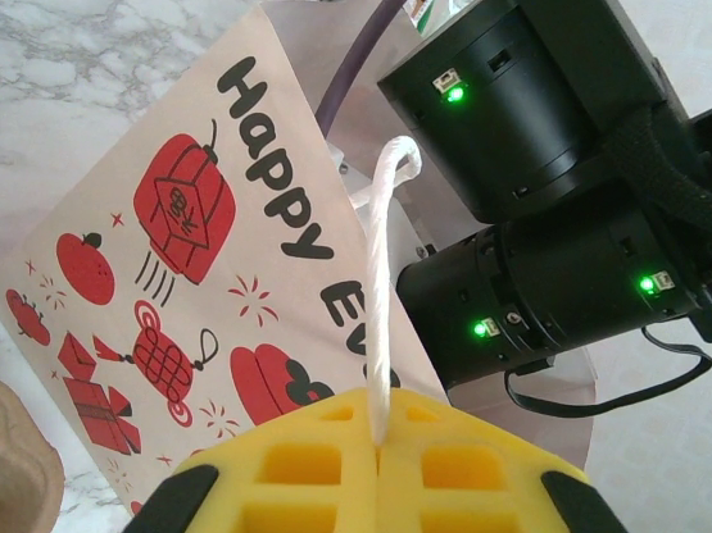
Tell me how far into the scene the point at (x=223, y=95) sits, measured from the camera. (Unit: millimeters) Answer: Roughly 163 mm.
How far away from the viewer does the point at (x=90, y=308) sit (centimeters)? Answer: Somewhere near 25.5 cm.
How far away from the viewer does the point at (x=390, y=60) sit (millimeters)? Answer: Approximately 238 mm.
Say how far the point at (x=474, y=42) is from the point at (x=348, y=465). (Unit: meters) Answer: approx 0.116 m
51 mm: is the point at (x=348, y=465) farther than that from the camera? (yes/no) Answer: yes
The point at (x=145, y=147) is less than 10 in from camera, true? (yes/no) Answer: yes
